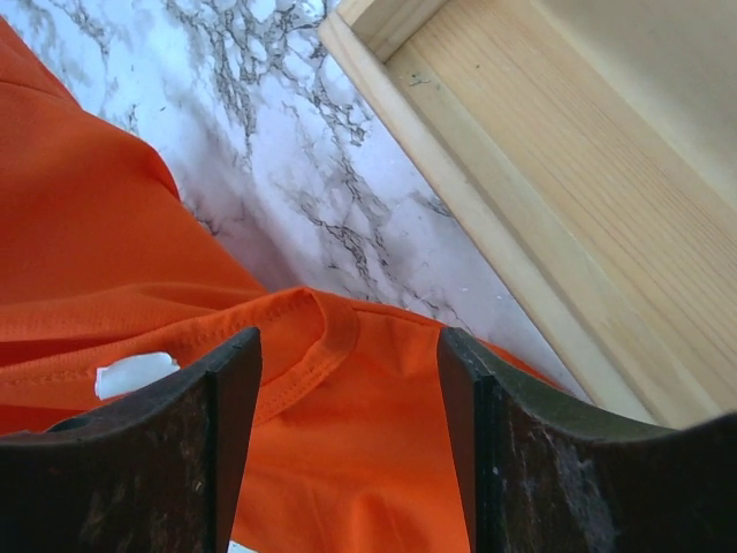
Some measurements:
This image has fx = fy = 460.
Q: Assess if the surface at (519, 348) is at a larger distance from the camera than the surface at (14, 153).
[A] No [B] Yes
A: B
